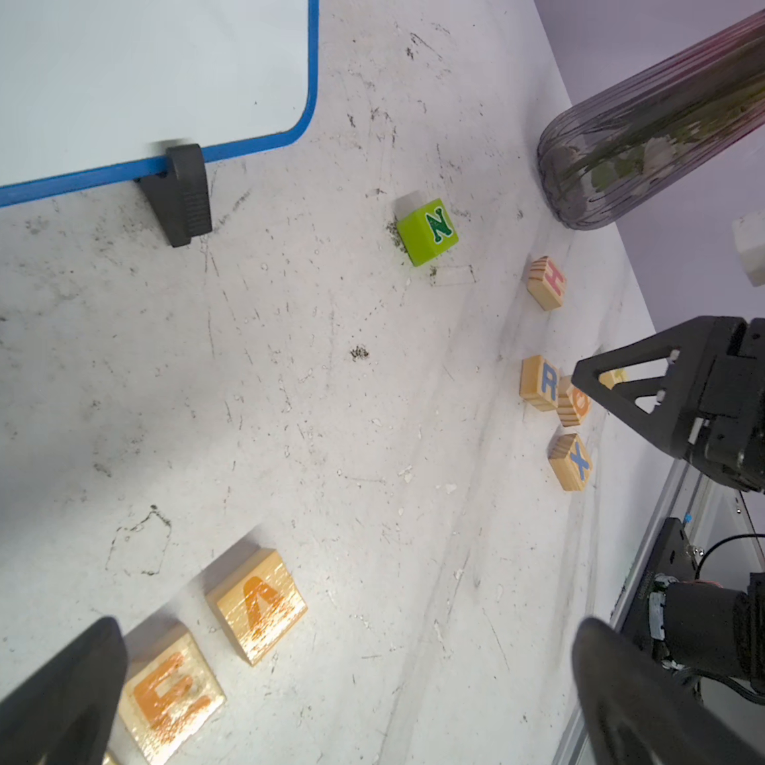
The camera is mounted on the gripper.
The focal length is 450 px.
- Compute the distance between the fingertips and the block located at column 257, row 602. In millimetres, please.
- 97 mm
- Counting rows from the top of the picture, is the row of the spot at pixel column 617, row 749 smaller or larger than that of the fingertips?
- larger
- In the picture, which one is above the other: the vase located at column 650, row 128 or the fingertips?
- the vase located at column 650, row 128
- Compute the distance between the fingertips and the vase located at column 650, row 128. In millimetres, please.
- 424 mm
